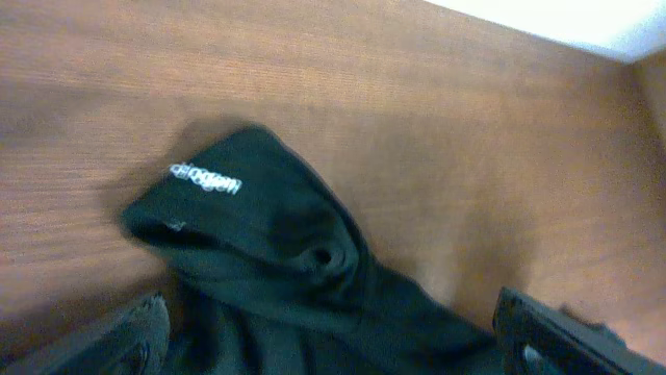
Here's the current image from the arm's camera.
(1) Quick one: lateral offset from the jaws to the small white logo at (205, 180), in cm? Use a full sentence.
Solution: The side offset from the fingertips to the small white logo at (205, 180) works out to 7.7 centimeters left.
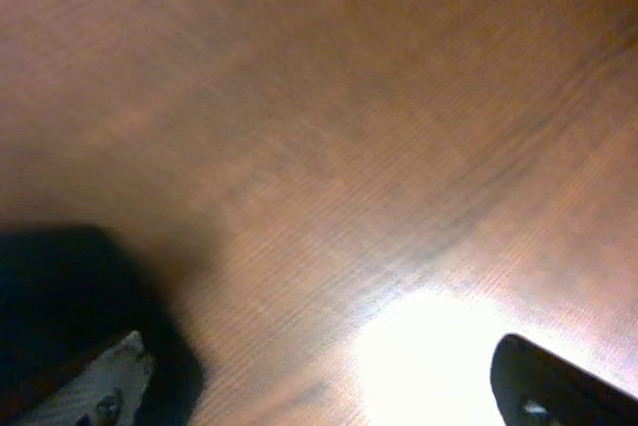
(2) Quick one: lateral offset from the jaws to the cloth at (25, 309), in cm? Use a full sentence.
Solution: The side offset from the fingertips to the cloth at (25, 309) works out to 10.5 centimeters left.
